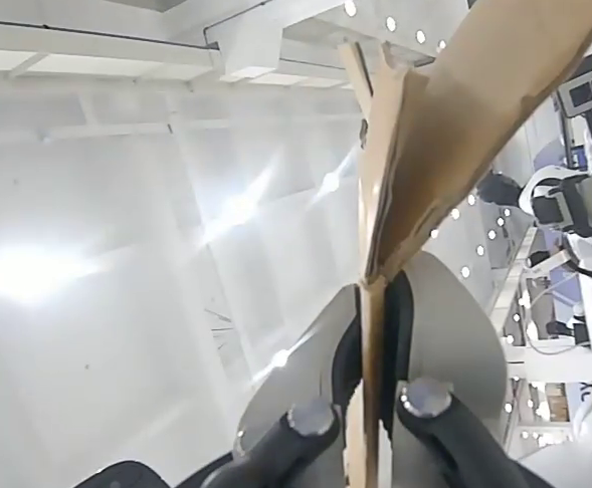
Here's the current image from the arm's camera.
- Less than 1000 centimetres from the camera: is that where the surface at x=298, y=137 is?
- yes
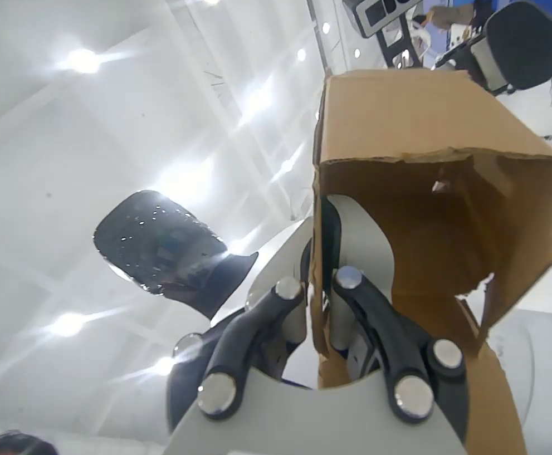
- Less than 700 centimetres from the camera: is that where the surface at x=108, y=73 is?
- yes
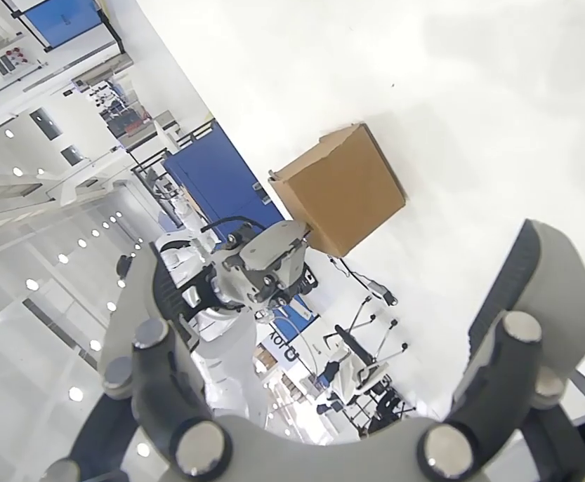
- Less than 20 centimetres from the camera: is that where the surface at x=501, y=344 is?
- yes
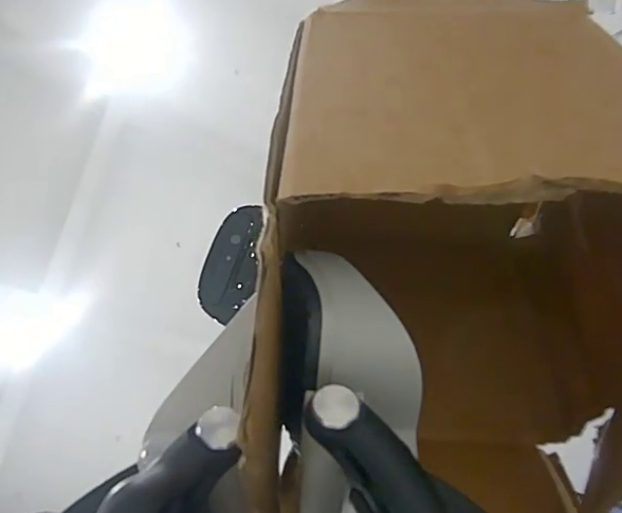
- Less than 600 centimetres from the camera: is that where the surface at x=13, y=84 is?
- yes
